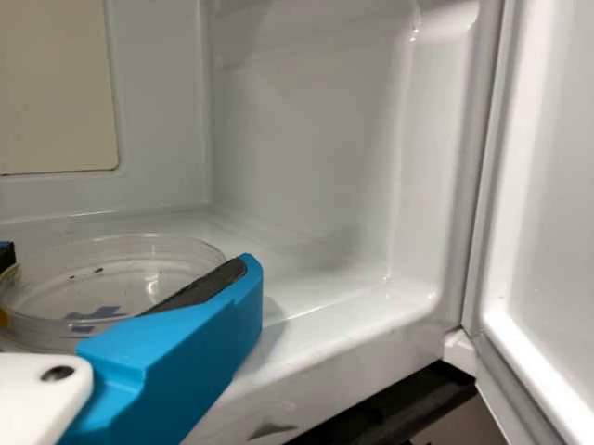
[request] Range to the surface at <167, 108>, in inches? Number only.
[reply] 14.9
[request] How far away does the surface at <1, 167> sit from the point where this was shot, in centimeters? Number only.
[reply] 33.3
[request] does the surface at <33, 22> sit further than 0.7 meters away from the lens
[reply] No
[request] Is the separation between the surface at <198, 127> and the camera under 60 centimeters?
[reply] Yes
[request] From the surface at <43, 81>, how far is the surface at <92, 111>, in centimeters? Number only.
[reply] 4.0
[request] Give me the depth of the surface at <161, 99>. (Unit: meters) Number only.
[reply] 0.374
